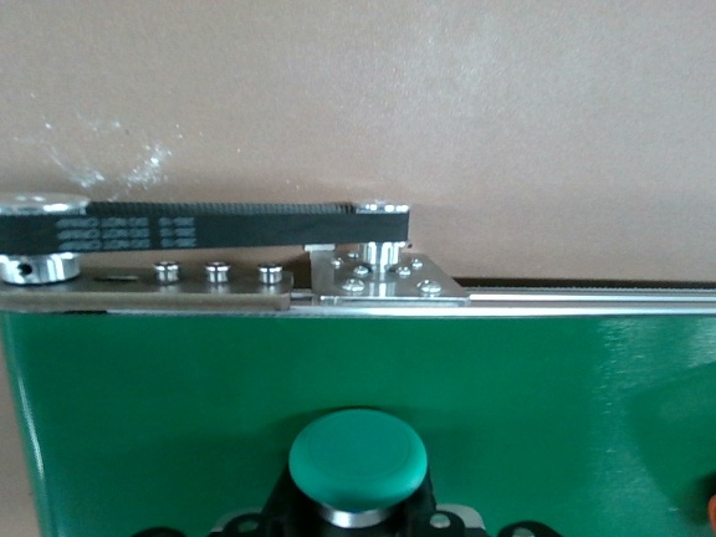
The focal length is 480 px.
Let me know whether the green-capped button exceeds 0.7 inches in width.
A: Yes
B: No
A
Find the distance between the green-capped button and the camera.
A: 5 inches
B: 3 inches
C: 7 inches
D: 4 inches
A
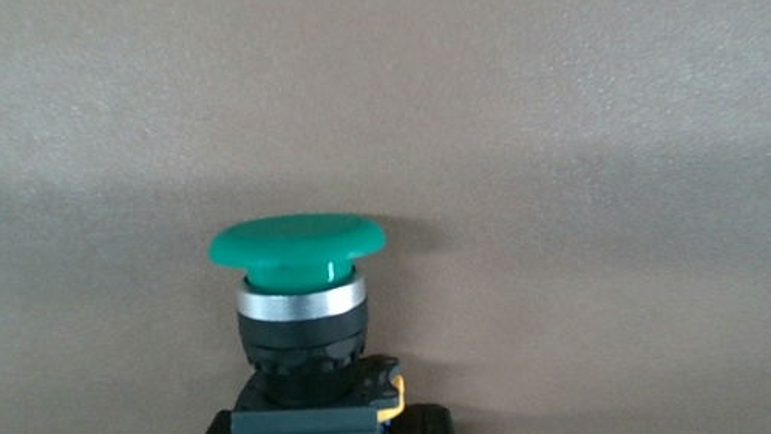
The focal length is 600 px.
Find the distance between the green-capped button and the camera.
A: 51 inches
B: 24 inches
C: 11 inches
D: 5 inches
D
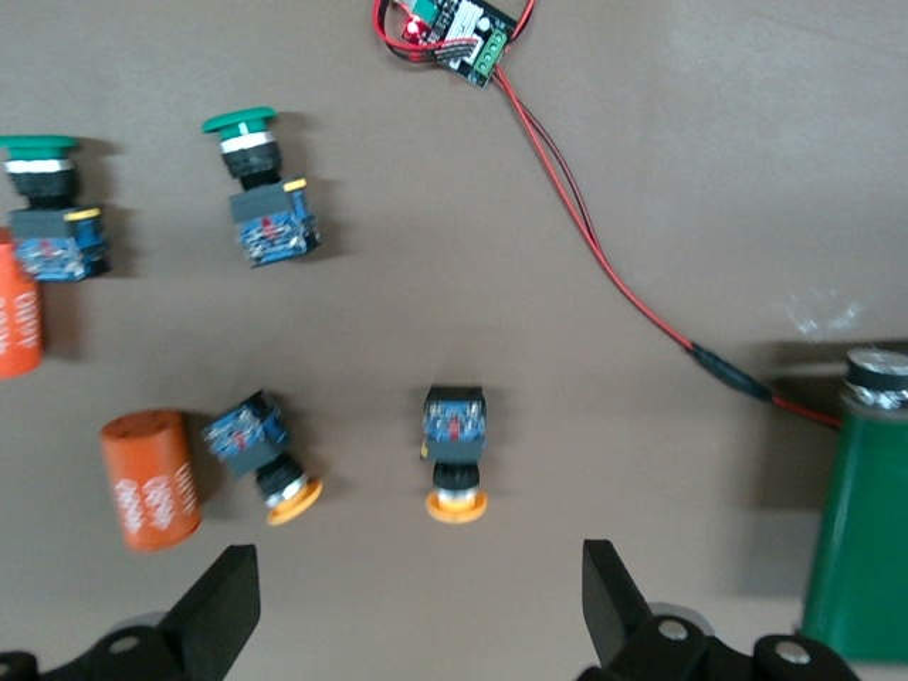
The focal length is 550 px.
Find the distance between the orange cylinder located at 144,443 and the camera.
A: 6 inches
B: 13 inches
B
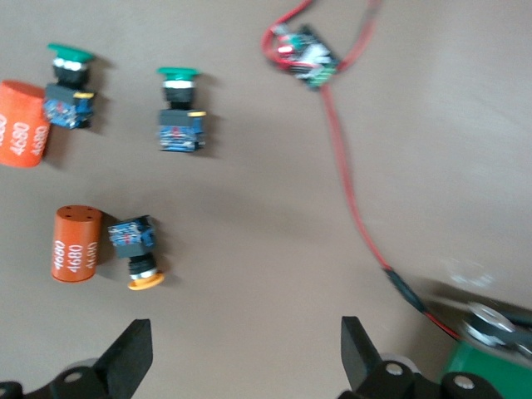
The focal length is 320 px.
Find the distance between the orange cylinder located at 78,222 and the camera.
A: 28 inches
B: 14 inches
B
